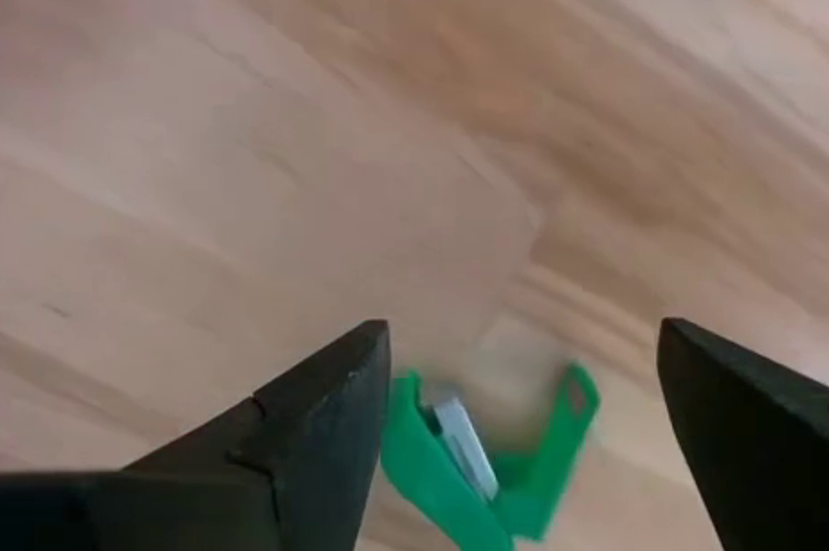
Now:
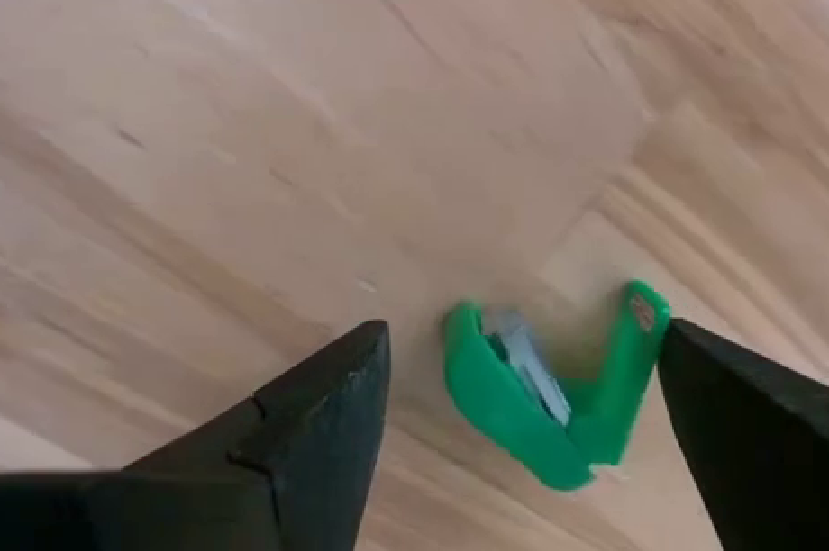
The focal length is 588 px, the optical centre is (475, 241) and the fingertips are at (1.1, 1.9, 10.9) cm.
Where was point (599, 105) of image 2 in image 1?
[487, 214]
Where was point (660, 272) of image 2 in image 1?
[580, 356]
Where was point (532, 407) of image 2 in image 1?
[460, 480]
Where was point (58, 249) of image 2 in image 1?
[12, 419]
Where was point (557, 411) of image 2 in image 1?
[485, 484]
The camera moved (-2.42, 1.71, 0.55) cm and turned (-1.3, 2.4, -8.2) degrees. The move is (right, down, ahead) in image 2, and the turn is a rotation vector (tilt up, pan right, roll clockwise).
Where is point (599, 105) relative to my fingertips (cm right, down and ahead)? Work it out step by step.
Match in image 1: (487, 214)
Lens distortion: small
Without the rotation = (487, 214) rotated by (1.3, -2.4, 8.2) degrees = (467, 201)
Parallax in x = 467 - 599 = -132 px
Pixels from centre = 467 - 475 = -8 px
Depth = (focal length * move right - pixels from centre * move ahead) / parallax = (588 * (-2.42) - (-8) * 0.55) / (-132) = (-1422.96 - (-4.4)) / (-132) = -1418.56 / (-132) = 10.7 cm
Right of the camera = (x - centre x) * depth / focal length = (599 - 475) * 10.7 / 588 = 2.3 cm
Down from the camera = (y - centre y) * depth / focal length = (105 - 241) * 10.7 / 588 = -2.5 cm
From the fingertips = (right, down, depth) - fingertips = (2.3, -2.5, 10.7) - (1.1, 1.9, 10.9) = (1.2, -4.4, -0.2) cm
Between the fingers? no
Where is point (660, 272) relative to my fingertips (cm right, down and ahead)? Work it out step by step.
Match in image 1: (580, 356)
Lens distortion: small
Without the rotation = (580, 356) rotated by (1.3, -2.4, 8.2) degrees = (538, 353)
Parallax in x = 538 - 660 = -122 px
Pixels from centre = 538 - 475 = 63 px
Depth = (focal length * move right - pixels from centre * move ahead) / parallax = (588 * (-2.42) - 63 * 0.55) / (-122) = (-1422.96 - 34.65) / (-122) = -1457.61 / (-122) = 11.9 cm
Right of the camera = (x - centre x) * depth / focal length = (660 - 475) * 11.9 / 588 = 3.7 cm
Down from the camera = (y - centre y) * depth / focal length = (272 - 241) * 11.9 / 588 = 0.6 cm
From the fingertips = (right, down, depth) - fingertips = (3.7, 0.6, 11.9) - (1.1, 1.9, 10.9) = (2.6, -1.3, 1.0) cm
Between the fingers? maybe
